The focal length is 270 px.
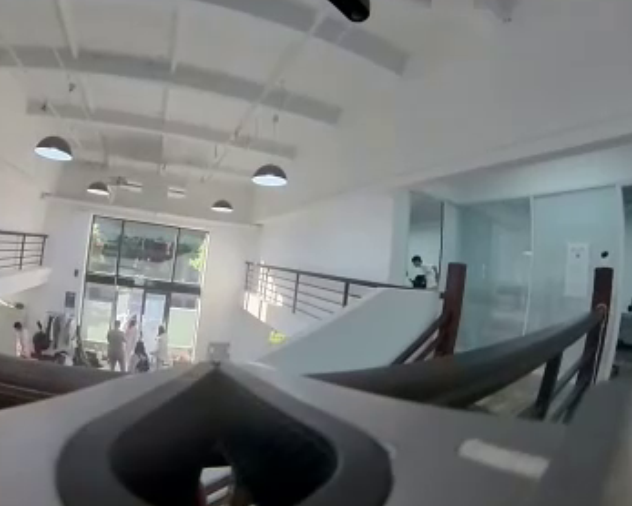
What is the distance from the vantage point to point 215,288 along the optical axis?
5.524 meters

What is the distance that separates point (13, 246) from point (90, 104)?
2741 mm

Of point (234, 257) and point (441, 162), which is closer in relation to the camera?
point (441, 162)

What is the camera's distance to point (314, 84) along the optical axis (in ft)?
9.463

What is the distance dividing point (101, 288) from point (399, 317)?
17.654 feet

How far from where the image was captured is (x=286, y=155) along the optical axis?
425.9cm

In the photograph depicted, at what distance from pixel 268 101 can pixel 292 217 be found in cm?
205.7

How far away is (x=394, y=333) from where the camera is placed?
1996mm

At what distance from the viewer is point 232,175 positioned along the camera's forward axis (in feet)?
15.781

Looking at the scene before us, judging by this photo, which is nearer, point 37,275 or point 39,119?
point 39,119

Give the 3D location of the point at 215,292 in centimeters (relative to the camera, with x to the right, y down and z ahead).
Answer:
(-206.1, 86.0, 552.8)

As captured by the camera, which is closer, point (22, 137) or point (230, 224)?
point (22, 137)

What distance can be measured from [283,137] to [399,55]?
6.731 ft

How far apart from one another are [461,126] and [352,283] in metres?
1.932

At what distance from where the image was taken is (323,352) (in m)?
1.658

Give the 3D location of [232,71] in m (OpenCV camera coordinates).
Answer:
(-0.793, -1.997, 2.565)

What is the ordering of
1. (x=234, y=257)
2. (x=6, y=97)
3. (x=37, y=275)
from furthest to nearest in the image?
1. (x=234, y=257)
2. (x=37, y=275)
3. (x=6, y=97)

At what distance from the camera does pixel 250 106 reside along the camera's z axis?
121.59 inches

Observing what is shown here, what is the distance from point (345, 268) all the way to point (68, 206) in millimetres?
5170

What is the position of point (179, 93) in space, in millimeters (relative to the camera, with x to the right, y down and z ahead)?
(-1543, -1977, 2741)

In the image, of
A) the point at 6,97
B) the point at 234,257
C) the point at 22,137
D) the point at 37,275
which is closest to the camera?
the point at 6,97

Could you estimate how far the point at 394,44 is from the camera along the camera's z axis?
7.567 feet

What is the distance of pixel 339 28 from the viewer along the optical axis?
2.073 m
